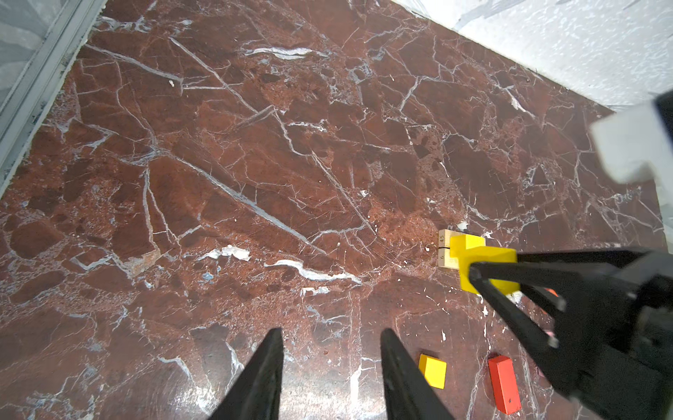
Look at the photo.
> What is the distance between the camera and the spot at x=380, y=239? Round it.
34 cm.
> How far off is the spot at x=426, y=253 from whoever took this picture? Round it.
35 cm.
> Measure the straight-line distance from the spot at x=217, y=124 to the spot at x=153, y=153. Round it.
8 cm.
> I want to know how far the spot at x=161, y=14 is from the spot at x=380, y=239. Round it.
41 cm.
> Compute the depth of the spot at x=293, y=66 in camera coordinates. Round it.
35 cm.
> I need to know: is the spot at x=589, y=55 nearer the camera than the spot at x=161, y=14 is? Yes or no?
No.
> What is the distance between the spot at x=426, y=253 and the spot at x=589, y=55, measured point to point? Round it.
58 cm.
